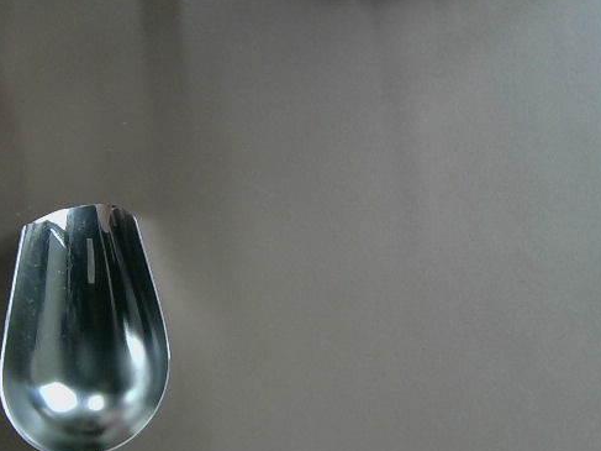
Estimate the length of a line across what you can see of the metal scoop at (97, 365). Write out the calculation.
Real size ≈ 9.7 cm
Endpoints: (1, 353), (167, 375)
Size in pixels = √((167 - 1)² + (375 - 353)²) = 167 px
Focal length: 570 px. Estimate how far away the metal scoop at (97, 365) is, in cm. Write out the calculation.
Distance from the camera = focal length · real size / size in pixels = 570 · 9.7 / 167 = 33.1 cm
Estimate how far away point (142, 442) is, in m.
0.36
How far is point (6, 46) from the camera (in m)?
0.37
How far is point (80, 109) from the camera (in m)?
0.37
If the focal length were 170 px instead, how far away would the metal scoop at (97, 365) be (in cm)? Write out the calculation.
Distance from the camera = focal length · real size / size in pixels = 170 · 9.7 / 167 = 9.9 cm
